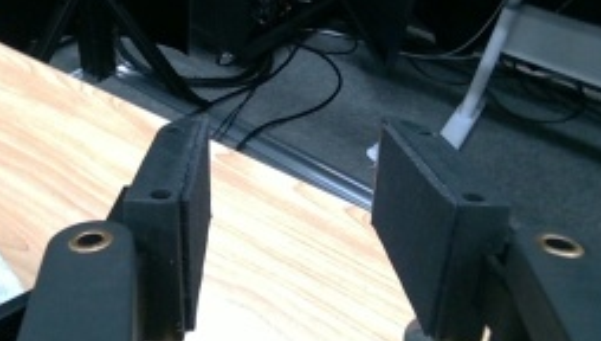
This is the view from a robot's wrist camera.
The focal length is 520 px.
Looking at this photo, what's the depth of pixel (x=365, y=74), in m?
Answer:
about 1.742 m
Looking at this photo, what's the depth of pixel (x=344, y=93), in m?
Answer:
about 1.638 m
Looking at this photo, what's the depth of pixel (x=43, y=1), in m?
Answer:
about 1.292 m
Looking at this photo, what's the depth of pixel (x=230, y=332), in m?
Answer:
about 0.332 m
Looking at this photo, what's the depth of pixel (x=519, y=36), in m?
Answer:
about 1.437 m
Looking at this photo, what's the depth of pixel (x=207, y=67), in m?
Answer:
about 1.647 m
